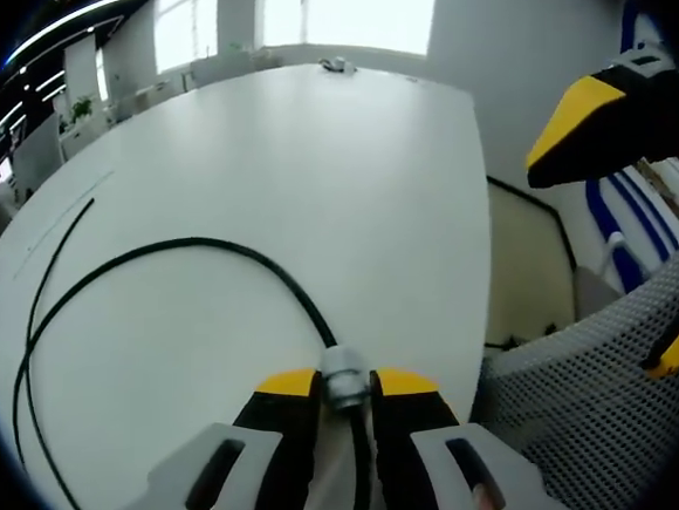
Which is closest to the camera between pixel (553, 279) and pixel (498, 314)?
pixel (498, 314)

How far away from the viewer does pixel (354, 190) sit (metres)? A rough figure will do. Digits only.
0.24

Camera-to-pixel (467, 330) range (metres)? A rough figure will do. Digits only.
0.14

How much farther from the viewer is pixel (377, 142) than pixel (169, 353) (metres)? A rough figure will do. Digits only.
0.22

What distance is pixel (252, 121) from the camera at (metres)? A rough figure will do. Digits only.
0.39

